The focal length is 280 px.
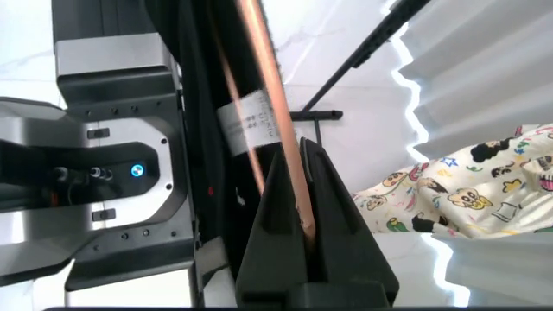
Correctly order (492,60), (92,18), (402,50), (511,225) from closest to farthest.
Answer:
(511,225), (92,18), (492,60), (402,50)

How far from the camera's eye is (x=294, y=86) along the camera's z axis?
1304mm

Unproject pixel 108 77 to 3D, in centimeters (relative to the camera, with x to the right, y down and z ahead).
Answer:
(-22.1, -10.5, 37.1)

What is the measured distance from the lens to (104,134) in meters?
0.37

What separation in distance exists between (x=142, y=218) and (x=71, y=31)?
0.877 ft

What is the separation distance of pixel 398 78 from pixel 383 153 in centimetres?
42.0

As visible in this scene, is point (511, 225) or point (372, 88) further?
point (372, 88)

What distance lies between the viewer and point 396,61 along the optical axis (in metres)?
1.45

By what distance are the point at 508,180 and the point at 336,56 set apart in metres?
1.16

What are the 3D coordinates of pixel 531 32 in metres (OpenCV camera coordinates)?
(0.940, -0.451, 1.004)

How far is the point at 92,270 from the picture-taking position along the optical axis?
341 millimetres

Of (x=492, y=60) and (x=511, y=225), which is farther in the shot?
(x=492, y=60)

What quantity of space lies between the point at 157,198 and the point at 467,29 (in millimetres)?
1448

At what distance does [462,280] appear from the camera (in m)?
1.28

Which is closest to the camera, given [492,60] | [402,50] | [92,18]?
[92,18]

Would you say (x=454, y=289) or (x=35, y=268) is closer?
(x=35, y=268)

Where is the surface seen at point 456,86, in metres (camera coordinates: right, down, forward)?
(0.872, -0.331, 1.321)

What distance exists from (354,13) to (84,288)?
1.59m

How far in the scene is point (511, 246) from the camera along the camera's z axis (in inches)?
43.13

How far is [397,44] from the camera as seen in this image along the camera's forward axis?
147.5 cm

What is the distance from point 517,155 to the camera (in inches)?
15.80

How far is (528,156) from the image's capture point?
387mm

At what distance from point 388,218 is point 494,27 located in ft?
3.60
